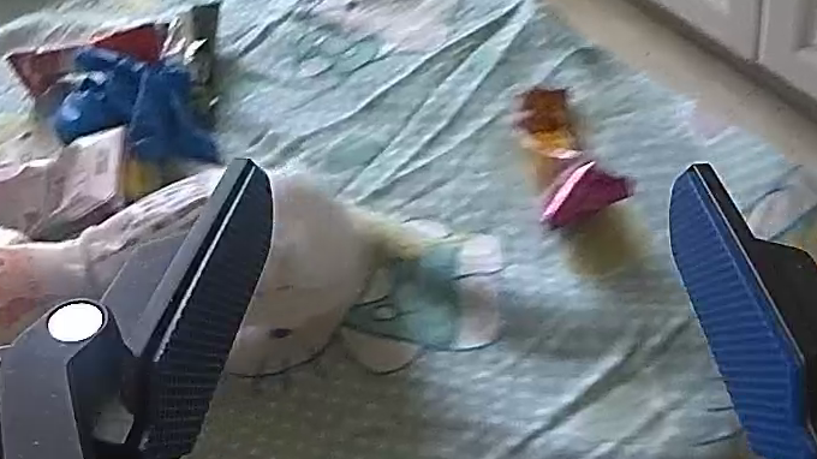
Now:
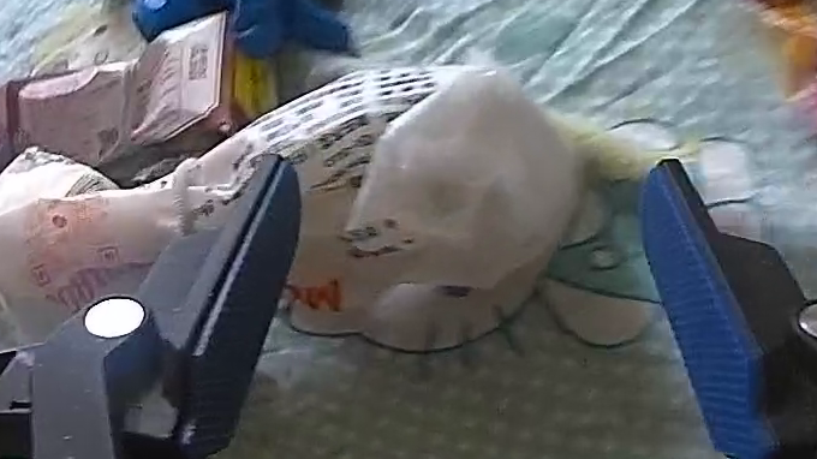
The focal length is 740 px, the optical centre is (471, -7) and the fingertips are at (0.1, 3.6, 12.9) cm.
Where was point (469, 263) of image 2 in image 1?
[291, 314]
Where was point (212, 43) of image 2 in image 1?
[113, 148]
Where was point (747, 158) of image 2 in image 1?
[501, 244]
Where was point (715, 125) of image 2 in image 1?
[481, 220]
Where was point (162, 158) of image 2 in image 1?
[74, 230]
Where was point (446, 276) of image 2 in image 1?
[275, 323]
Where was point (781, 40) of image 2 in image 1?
[533, 158]
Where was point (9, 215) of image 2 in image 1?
out of view
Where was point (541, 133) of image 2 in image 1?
[346, 224]
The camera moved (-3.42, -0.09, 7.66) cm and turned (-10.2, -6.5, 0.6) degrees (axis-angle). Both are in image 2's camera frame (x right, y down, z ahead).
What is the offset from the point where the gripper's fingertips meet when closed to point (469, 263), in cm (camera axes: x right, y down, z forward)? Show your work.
In image 1: (291, 314)
Lens distortion: too large to triangulate
Depth by eye ≈ 15.4 cm
Right of the camera ≈ 0.0 cm
Down from the camera ≈ 5.9 cm
Offset = (right, down, depth) - fingertips = (0.0, 5.9, 15.4) - (0.1, 3.6, 12.9) = (-0.1, 2.3, 2.5) cm
Is that point where the fingertips would close? no
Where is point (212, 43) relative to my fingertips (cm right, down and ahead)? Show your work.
In image 1: (113, 148)
Lens distortion: too large to triangulate
Depth by eye ≈ 22.9 cm
Right of the camera ≈ -8.4 cm
Down from the camera ≈ 1.6 cm
Offset = (right, down, depth) - fingertips = (-8.4, 1.6, 22.9) - (0.1, 3.6, 12.9) = (-8.5, -2.0, 10.0) cm
Is that point where the fingertips would close? no
